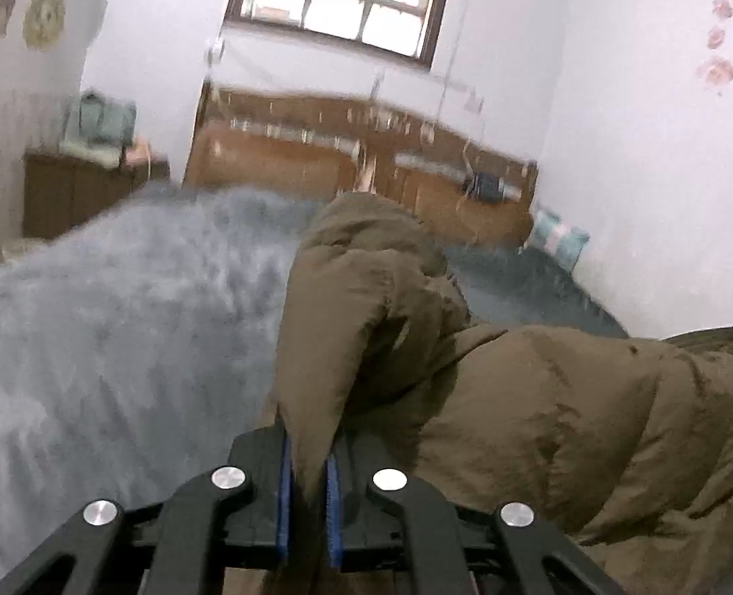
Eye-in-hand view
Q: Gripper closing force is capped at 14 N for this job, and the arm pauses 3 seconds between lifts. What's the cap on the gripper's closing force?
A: The gripper's closing force is capped at 14 N.
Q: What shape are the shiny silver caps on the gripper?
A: Round, like flat discs
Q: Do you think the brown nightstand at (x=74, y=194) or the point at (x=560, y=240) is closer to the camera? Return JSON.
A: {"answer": "brown nightstand"}
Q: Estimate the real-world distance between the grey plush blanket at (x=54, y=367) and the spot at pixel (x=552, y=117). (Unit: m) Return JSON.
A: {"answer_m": 2.54}
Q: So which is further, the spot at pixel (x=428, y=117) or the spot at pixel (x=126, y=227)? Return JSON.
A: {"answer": "spot at pixel (x=428, y=117)"}
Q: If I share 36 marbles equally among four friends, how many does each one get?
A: Nine marbles each
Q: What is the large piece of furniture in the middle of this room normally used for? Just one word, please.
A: Sleeping
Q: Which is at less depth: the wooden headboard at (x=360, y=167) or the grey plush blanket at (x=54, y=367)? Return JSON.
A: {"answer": "grey plush blanket"}
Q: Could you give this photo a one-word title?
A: Bedroom
